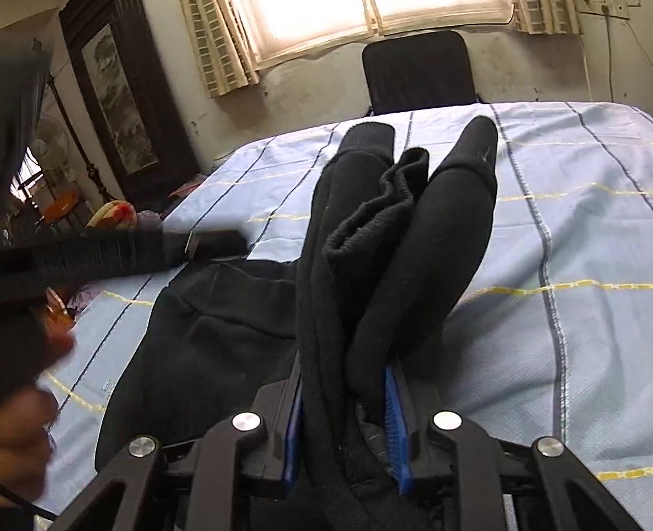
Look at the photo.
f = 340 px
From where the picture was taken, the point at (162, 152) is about 159.5 cm away.
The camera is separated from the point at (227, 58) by 119.5 cm.
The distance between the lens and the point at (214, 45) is 116.9 cm.
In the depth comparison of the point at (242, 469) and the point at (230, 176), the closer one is the point at (242, 469).
